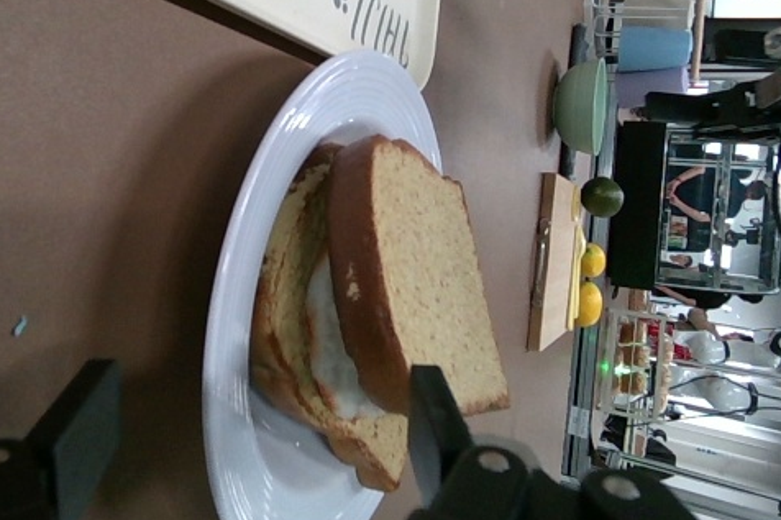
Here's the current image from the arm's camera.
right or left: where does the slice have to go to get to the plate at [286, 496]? left
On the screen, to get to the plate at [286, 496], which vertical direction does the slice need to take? down
